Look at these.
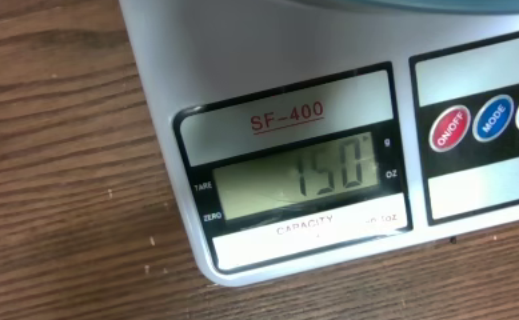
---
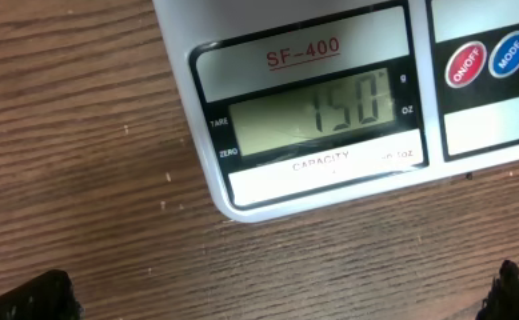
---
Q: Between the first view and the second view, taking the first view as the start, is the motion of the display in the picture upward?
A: yes
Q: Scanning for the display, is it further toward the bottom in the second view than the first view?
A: no
